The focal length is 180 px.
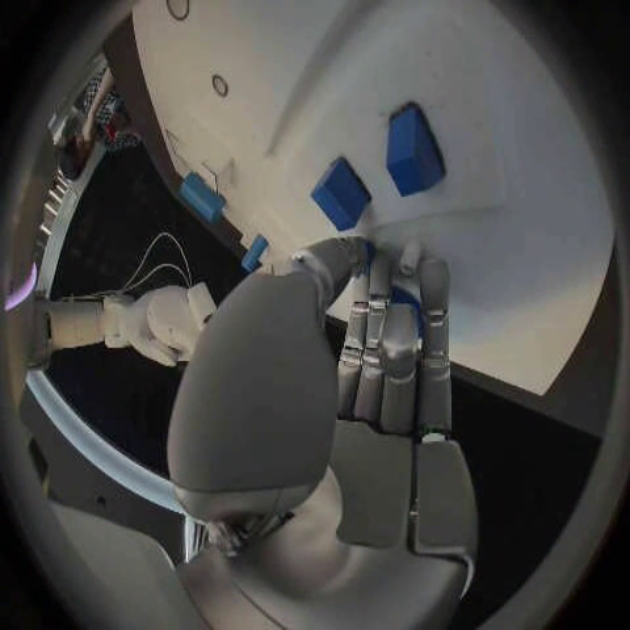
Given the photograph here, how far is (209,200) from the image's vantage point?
18.9 centimetres

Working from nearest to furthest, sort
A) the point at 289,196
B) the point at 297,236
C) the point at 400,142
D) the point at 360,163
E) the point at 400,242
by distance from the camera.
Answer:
the point at 400,142 < the point at 360,163 < the point at 400,242 < the point at 289,196 < the point at 297,236

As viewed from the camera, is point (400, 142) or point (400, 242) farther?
point (400, 242)

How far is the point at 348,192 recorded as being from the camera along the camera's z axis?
0.223 ft

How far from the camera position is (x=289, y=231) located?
163 millimetres

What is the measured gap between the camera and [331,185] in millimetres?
65

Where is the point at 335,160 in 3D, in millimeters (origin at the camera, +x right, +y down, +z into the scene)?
(8, -56, 69)

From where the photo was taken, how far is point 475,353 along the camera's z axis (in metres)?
0.122

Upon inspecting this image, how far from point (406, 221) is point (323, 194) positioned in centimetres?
4.1

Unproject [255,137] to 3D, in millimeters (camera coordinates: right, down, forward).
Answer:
(-37, -85, 83)

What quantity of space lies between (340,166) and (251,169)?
89 millimetres

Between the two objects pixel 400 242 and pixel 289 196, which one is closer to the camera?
pixel 400 242

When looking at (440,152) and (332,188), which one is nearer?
(440,152)

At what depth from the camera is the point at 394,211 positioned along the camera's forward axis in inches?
2.83

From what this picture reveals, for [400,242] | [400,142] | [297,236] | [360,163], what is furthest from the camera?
[297,236]

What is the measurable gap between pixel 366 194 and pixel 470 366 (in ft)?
0.603

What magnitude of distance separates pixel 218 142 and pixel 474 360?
0.272 meters

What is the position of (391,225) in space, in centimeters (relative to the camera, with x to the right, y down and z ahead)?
(3.8, -3.7, 8.4)

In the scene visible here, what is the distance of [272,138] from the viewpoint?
0.077 m

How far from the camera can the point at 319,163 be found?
7.7cm

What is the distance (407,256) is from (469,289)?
0.041m

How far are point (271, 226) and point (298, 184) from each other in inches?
3.43

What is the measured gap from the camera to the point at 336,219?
2.95 inches
